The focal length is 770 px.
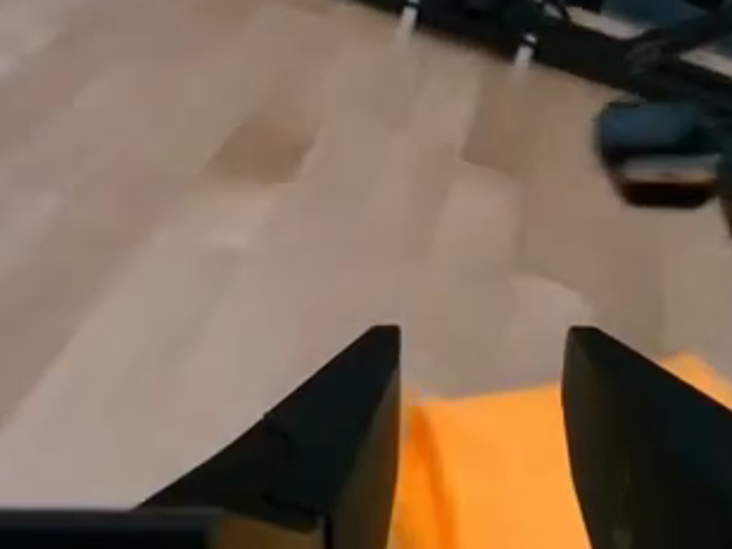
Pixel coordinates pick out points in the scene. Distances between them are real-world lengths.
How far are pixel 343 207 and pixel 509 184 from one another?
128 millimetres

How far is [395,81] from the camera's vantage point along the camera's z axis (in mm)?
587

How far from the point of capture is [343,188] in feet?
1.540

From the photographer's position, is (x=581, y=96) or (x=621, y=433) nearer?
(x=621, y=433)

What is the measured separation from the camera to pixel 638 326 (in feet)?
1.410

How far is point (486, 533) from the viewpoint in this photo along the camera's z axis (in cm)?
29.9

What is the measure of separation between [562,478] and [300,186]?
0.229 m

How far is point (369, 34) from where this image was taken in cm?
64.5

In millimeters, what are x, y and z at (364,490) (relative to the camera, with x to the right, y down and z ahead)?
(0, 21, 78)

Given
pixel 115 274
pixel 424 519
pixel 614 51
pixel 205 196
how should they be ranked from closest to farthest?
pixel 424 519, pixel 115 274, pixel 205 196, pixel 614 51

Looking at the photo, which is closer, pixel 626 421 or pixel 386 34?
pixel 626 421

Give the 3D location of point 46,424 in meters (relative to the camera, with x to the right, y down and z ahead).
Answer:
(-0.124, 0.058, 0.310)

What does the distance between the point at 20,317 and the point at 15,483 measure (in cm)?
8.3

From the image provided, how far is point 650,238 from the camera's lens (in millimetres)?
501

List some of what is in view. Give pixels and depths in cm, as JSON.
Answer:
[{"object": "towel", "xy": [507, 483], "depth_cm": 32.0}]

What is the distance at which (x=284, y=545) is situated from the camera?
0.052 m

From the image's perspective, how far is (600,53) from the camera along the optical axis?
67.8 centimetres

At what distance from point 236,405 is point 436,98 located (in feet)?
1.078
